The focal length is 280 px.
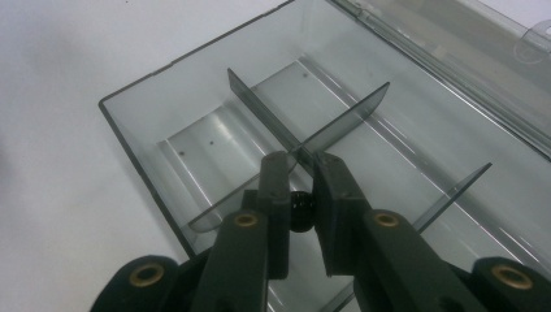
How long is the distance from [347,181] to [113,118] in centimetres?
9.8

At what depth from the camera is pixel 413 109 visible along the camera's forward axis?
0.168 metres

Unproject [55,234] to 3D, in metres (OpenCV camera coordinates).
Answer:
(-0.110, 0.039, 0.140)

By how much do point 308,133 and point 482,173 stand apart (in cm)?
8.9

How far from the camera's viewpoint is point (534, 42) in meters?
0.190

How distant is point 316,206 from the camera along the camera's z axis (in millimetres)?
90

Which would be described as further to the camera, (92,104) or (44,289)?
(92,104)

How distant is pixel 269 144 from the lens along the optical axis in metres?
0.158

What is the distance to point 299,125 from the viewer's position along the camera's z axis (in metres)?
0.163

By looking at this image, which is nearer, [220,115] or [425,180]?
[425,180]

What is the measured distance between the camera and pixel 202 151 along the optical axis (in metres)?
0.158

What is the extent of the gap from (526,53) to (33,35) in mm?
345

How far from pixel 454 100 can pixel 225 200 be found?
0.151m

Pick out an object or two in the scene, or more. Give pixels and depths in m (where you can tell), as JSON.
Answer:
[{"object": "small black bead", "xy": [300, 209], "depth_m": 0.090}, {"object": "box", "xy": [130, 139]}]

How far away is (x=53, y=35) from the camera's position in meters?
0.205

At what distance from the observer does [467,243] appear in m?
0.132

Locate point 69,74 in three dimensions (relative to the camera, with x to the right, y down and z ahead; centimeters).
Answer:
(-13.7, -5.4, 18.7)
